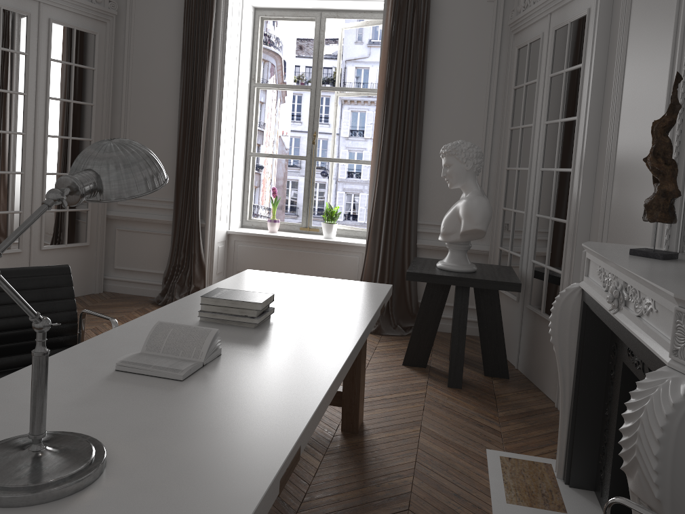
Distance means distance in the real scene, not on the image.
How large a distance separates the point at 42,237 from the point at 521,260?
4095mm

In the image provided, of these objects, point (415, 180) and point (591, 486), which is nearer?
point (591, 486)

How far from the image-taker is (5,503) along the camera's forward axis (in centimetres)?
114

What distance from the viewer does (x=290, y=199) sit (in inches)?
362

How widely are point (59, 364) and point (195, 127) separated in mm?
4080

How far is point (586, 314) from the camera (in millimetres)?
2775

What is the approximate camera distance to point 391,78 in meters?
5.22

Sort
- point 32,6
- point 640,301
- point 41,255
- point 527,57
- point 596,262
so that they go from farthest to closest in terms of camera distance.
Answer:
point 41,255 → point 32,6 → point 527,57 → point 596,262 → point 640,301

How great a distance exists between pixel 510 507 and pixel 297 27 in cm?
776

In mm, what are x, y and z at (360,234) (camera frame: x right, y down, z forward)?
(186, -237, 6216)

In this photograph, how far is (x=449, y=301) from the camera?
547 centimetres

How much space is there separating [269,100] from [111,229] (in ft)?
12.5

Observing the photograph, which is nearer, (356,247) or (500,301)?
(500,301)

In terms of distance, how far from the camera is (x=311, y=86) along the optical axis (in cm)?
611

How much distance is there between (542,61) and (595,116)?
97cm

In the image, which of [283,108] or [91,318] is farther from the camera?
[283,108]

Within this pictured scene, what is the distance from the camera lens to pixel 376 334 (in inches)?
207

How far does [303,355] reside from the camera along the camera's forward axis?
2136 millimetres

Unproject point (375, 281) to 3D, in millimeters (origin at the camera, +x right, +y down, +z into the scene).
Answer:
(294, 212, 5390)

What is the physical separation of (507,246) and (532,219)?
20.4 inches

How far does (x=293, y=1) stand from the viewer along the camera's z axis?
5.75 m

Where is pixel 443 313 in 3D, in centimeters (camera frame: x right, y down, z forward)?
(92, 51, 550)

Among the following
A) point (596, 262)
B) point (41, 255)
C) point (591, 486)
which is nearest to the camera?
point (596, 262)
